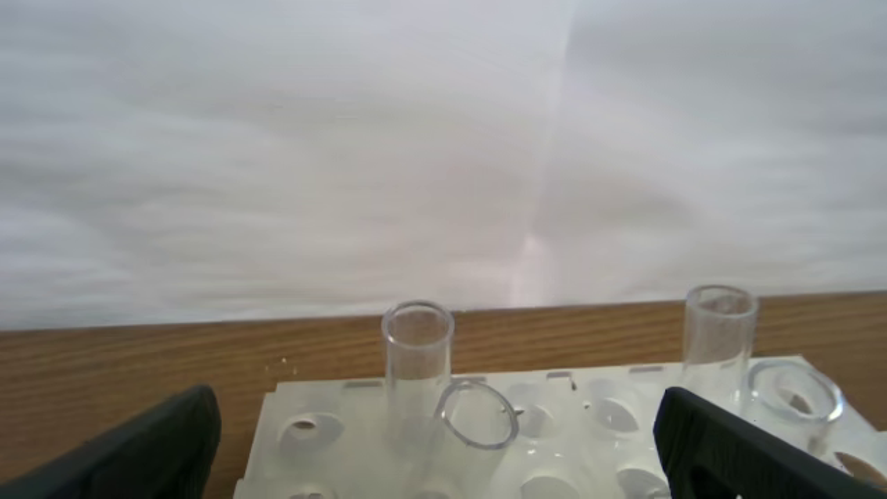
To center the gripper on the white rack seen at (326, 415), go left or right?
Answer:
left
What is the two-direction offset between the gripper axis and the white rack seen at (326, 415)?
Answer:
left by 1.3 inches; down by 1.1 inches
